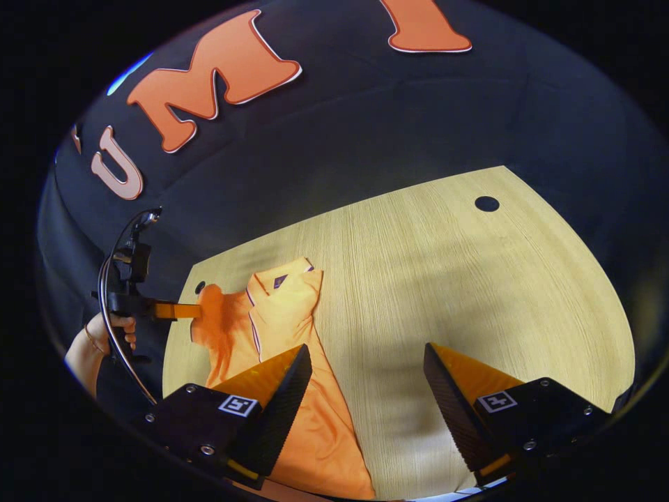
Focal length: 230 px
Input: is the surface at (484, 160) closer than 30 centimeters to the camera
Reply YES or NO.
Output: NO
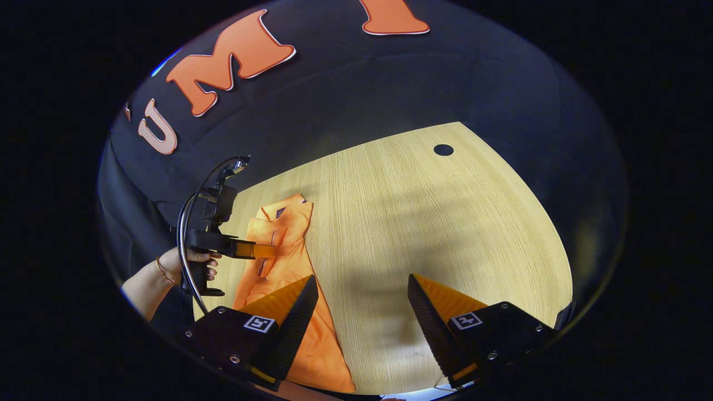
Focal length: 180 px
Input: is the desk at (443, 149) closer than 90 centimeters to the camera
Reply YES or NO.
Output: YES
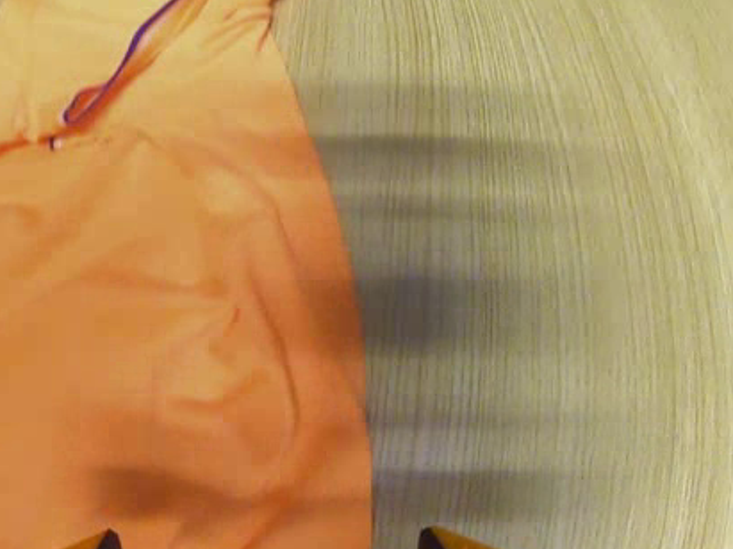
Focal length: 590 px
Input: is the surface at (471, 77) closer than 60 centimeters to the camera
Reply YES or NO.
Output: YES
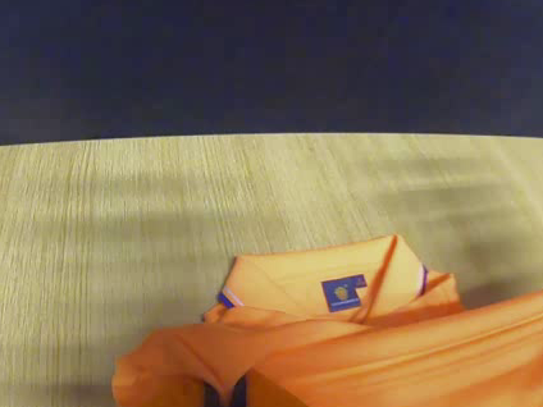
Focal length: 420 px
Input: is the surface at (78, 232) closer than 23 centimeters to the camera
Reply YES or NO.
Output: NO
